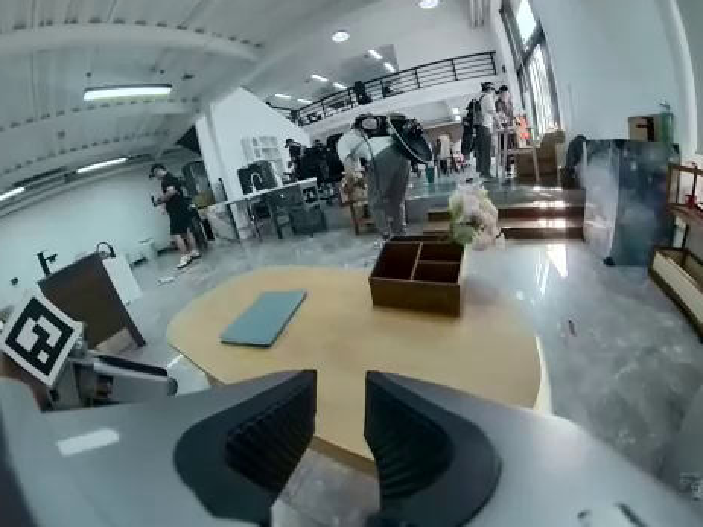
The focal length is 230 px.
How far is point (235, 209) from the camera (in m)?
4.075
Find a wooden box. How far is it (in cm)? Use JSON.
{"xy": [417, 273], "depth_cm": 46.6}
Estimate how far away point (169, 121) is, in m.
3.731
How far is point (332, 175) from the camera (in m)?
3.591
